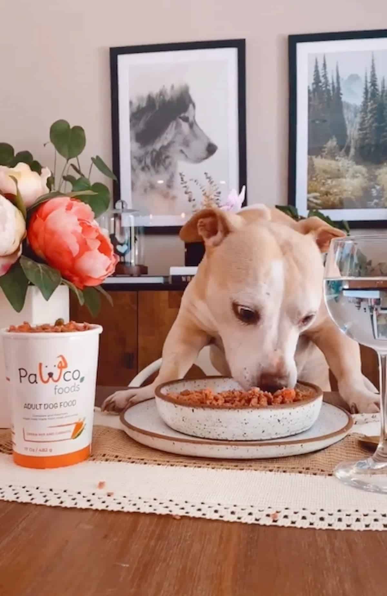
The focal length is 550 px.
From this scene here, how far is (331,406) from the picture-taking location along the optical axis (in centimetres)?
67

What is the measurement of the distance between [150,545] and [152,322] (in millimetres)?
1559

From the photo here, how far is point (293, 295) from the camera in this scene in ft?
2.58

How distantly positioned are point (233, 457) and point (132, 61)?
2.00 metres

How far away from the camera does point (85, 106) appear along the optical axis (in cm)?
222

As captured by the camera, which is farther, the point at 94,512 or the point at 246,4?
the point at 246,4

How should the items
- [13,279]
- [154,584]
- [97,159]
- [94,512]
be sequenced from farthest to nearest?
[97,159] > [13,279] > [94,512] > [154,584]

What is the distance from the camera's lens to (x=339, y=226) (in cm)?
194

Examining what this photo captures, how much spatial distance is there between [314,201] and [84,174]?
3.04 ft

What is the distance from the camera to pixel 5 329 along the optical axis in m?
0.54

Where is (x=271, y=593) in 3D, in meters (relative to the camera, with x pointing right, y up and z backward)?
(0.04, -0.15, -0.28)

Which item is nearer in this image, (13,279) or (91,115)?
(13,279)

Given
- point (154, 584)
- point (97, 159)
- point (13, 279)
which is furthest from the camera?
point (97, 159)

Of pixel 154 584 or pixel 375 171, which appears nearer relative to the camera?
pixel 154 584

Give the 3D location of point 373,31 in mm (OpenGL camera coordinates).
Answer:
(672, 992, -2035)

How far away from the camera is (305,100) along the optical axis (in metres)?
2.08

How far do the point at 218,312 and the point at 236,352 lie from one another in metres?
0.10

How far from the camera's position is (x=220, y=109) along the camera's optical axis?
2127 mm

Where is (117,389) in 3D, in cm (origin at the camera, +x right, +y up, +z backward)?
(-13, -16, -94)

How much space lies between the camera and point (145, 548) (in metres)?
0.33

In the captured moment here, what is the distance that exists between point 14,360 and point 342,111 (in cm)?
188

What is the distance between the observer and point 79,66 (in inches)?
87.4

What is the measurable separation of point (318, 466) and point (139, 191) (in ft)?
5.99
